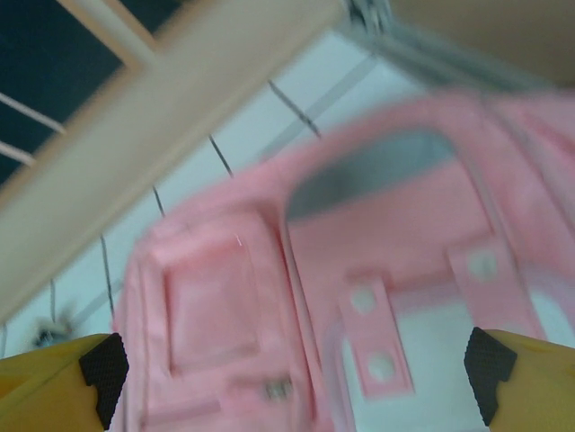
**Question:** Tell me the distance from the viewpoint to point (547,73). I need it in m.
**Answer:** Estimated at 0.277 m.

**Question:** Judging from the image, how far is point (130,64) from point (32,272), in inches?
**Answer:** It comes to 13.0 in.

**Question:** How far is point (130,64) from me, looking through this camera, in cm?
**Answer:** Estimated at 39.8 cm.

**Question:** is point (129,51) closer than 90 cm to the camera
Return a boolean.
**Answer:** True

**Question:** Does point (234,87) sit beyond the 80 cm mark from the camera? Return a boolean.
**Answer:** False

